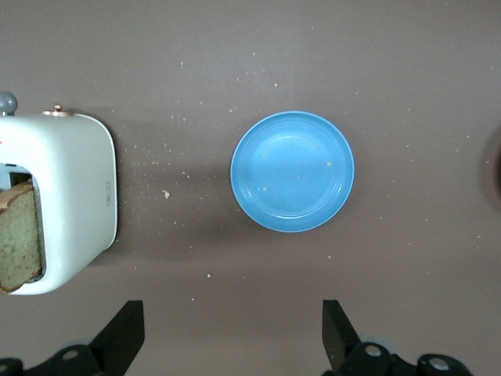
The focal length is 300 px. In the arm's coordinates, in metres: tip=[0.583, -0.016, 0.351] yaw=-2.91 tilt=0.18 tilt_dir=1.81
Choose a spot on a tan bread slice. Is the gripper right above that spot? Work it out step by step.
Tan bread slice: pixel (18, 244)
Spot straight below the gripper: (246, 172)
Gap right in the picture ≈ -0.249 m
Gap up in the picture ≈ -0.038 m
Picture right, in the arm's axes = (cos(yaw), sin(yaw)) = (cos(-2.91), sin(-2.91)) = (-0.973, -0.230)
Picture up, in the arm's axes = (-sin(yaw), cos(yaw)) = (0.230, -0.973)
Move = gap right × picture right + gap up × picture up = -0.249 × (-0.973, -0.230) + (-0.038) × (0.230, -0.973) = (0.234, 0.094) m
Goal = tip + move = (0.583, -0.016) + (0.234, 0.094) = (0.817, 0.078) m
Length of the move = √(0.234² + 0.094²) = 0.252 m
Lined up (within 0.02 m)? 0.252 ≥ 0.02, so no
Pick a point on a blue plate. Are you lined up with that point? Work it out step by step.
Blue plate: pixel (292, 171)
Spot straight below the gripper: (246, 172)
Gap right in the picture ≈ 0.076 m
Gap up in the picture ≈ 0.000 m
Picture right, in the arm's axes = (cos(yaw), sin(yaw)) = (cos(-2.91), sin(-2.91)) = (-0.973, -0.230)
Picture up, in the arm's axes = (-sin(yaw), cos(yaw)) = (0.230, -0.973)
Move = gap right × picture right + gap up × picture up = 0.076 × (-0.973, -0.230) + 0.000 × (0.230, -0.973) = (-0.074, -0.017) m
Goal = tip + move = (0.583, -0.016) + (-0.074, -0.017) = (0.509, -0.033) m
Length of the move = √((-0.074)² + (-0.017)²) = 0.076 m
Lined up (within 0.02 m)? 0.076 ≥ 0.02, so no
